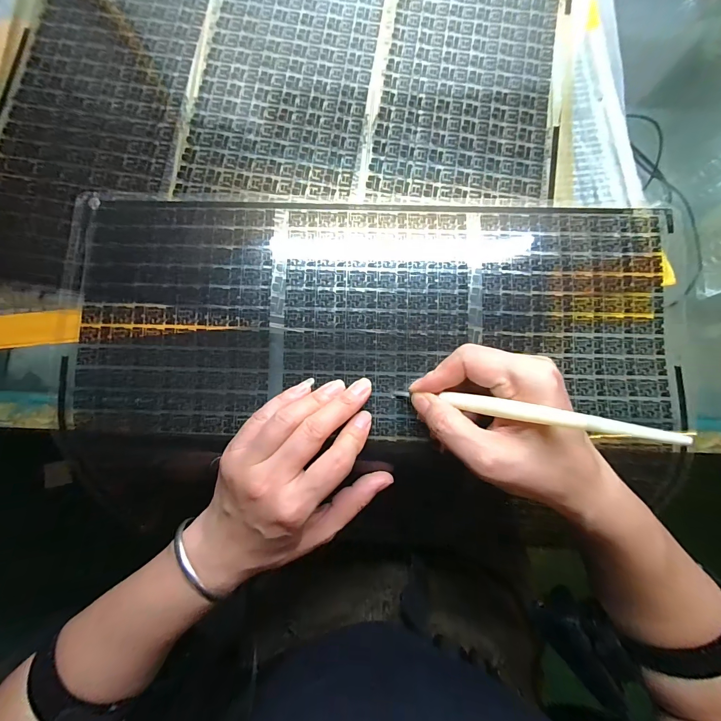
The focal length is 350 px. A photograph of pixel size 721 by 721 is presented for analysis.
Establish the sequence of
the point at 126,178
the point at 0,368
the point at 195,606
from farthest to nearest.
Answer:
the point at 0,368 → the point at 126,178 → the point at 195,606

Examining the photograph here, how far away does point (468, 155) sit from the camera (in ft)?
0.880

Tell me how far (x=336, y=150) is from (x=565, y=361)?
0.231 m

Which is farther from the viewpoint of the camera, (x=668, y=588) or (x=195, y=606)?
(x=195, y=606)

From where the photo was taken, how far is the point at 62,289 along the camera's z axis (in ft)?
0.819

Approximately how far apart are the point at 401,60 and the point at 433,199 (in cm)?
12.5

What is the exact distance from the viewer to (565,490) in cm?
18.8

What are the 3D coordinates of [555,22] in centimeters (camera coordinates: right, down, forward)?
(16.0, -27.7, 28.7)

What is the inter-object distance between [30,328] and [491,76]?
0.394m

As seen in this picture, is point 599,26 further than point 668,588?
Yes

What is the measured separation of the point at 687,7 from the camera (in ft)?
1.650

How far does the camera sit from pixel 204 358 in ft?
0.816

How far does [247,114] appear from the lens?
272 millimetres

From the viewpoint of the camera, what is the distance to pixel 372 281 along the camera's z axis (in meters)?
0.252

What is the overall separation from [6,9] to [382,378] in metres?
0.431

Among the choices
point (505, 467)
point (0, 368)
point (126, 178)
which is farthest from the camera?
point (0, 368)

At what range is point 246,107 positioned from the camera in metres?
0.273

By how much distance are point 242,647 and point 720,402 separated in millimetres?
636

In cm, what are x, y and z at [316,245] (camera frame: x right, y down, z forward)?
(-3.2, -8.4, 25.5)

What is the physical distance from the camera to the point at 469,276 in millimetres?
253

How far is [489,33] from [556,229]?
0.177 meters

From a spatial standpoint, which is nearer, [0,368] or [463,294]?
[463,294]

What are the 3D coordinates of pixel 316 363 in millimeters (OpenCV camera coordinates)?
(-31, 2, 248)
